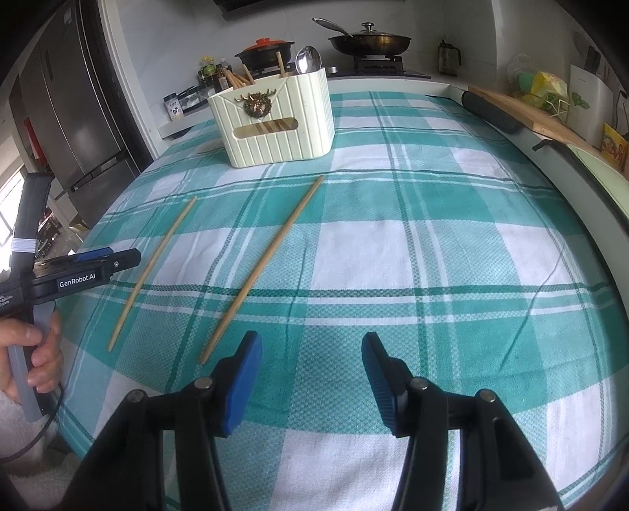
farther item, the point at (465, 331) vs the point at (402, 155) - The point at (402, 155).
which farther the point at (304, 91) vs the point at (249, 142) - The point at (249, 142).
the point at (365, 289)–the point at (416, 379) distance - 10.0 cm.
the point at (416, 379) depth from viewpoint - 7.6 cm.
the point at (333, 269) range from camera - 18.9 cm.
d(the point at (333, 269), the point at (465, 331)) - 11.0 cm.
